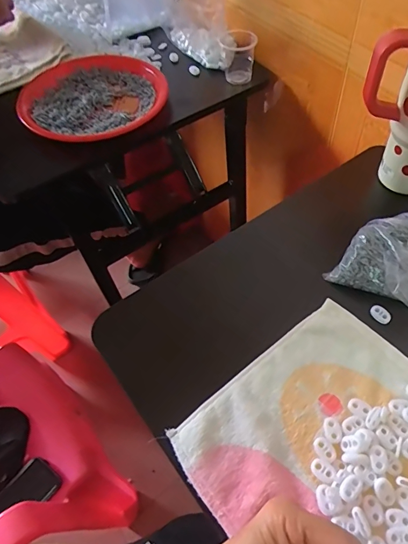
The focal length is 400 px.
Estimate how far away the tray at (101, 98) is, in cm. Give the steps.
Edge pixels: (16, 113), (168, 83)
Real size ~ 25.2 cm
Size in pixels = sqrt((168 - 16)**2 + (113 - 83)**2) = 155 px
Distance from the camera = focal length * real size / size in pixels = 400 * 25.2 / 155 = 65.0 cm
